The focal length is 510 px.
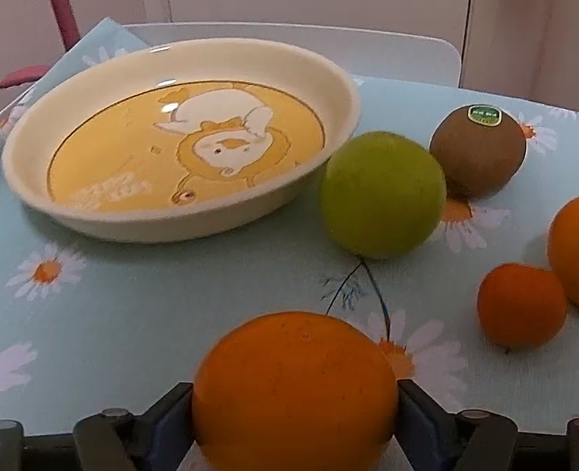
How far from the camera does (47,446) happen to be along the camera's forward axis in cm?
9.0

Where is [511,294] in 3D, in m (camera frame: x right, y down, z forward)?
(0.080, 0.020, 0.172)

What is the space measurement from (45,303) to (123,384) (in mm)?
63

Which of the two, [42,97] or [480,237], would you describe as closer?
[480,237]

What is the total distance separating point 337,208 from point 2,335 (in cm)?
15.6

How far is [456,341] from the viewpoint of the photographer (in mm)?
192

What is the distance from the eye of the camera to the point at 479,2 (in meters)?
1.049

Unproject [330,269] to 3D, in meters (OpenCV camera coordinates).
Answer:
(0.018, 0.015, 0.223)

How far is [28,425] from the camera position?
16.8cm

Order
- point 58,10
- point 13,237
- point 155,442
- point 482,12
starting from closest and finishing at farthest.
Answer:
1. point 155,442
2. point 13,237
3. point 58,10
4. point 482,12

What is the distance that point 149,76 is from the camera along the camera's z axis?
344 mm

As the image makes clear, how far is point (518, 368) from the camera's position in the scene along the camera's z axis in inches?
7.10

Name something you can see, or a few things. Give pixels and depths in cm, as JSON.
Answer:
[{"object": "small mandarin", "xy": [520, 305], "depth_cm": 17.0}, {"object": "kiwi", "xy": [478, 152], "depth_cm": 24.2}, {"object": "green apple", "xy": [383, 193], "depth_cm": 19.7}]

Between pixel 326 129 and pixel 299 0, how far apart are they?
1014mm

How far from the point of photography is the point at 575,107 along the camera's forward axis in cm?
84.4

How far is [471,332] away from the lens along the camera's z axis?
19.4 cm

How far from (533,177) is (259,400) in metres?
0.225

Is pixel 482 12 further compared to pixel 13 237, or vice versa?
pixel 482 12
